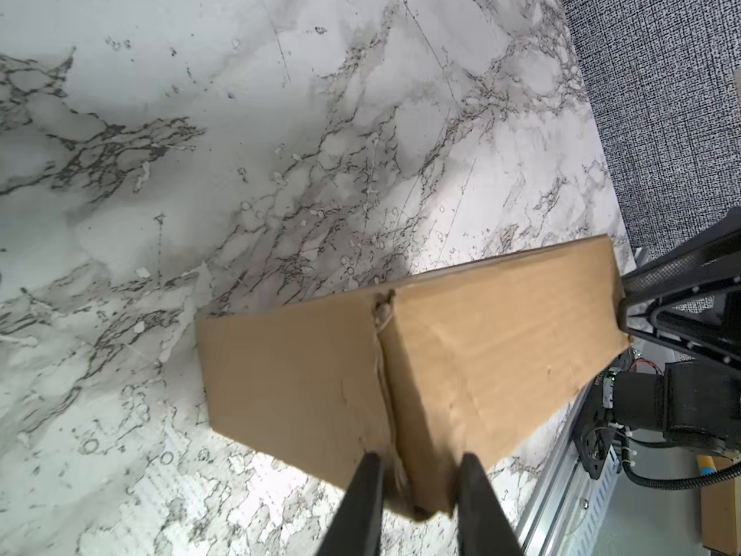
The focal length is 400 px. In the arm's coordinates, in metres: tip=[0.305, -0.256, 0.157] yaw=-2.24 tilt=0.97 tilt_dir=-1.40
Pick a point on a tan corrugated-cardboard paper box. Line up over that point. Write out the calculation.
Tan corrugated-cardboard paper box: at (425, 368)
Spot straight below the gripper: (291, 428)
Offset right in the picture ~ -0.007 m (measured parallel to the ground, though from here the point appears right of the landing spot)
Offset up in the picture ~ 0.023 m
Picture right, in the arm's axes = (cos(yaw), sin(yaw)) = (cos(-2.24), sin(-2.24)) = (-0.620, -0.784)
Picture up, in the arm's axes = (-sin(yaw), cos(yaw)) = (0.784, -0.620)
Move = offset right * picture right + offset up * picture up = -0.007 * (-0.620, -0.784) + 0.023 * (0.784, -0.620) = (0.022, -0.009) m
Goal = tip + move = (0.305, -0.256) + (0.022, -0.009) = (0.327, -0.265) m
Distance to move = sqrt(0.022**2 + (-0.009)**2) = 0.024 m
Lined up before the move (within 0.02 m)? 0.024 >= 0.02, so no
